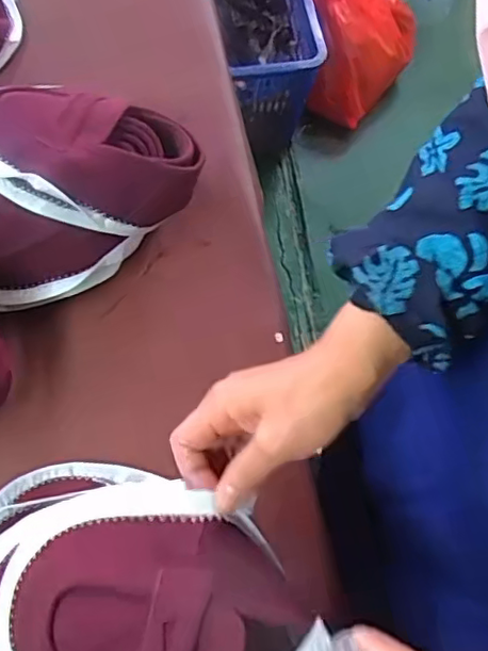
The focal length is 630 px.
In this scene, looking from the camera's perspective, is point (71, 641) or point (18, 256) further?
point (18, 256)

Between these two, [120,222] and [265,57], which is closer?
[120,222]

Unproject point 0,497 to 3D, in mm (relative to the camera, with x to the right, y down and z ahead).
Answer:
(-198, 138, 515)

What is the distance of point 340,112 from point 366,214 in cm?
29.1

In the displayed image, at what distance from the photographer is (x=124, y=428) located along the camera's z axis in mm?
568

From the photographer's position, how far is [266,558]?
40.8cm

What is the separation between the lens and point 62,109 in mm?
546

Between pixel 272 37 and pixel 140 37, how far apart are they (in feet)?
2.48

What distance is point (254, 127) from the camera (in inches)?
58.83

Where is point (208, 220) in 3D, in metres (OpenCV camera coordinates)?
(-0.037, -0.109, 0.638)

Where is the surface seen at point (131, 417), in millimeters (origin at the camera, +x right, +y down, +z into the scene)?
(-102, 81, 571)

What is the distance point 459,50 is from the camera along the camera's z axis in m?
1.81

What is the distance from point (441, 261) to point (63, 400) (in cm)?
34.4

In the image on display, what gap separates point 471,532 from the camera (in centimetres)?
45.7

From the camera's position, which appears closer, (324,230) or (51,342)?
(51,342)

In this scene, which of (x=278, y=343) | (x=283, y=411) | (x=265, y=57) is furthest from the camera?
(x=265, y=57)

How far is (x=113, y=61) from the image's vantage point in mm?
815

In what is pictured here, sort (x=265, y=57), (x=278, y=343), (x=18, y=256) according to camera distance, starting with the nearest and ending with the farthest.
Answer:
(x=18, y=256) < (x=278, y=343) < (x=265, y=57)

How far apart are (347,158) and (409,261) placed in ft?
4.27

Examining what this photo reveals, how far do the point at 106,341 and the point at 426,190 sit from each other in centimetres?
31.9

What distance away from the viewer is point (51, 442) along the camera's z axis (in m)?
0.55

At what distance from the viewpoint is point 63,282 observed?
1.832 feet

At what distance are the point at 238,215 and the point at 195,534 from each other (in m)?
0.35
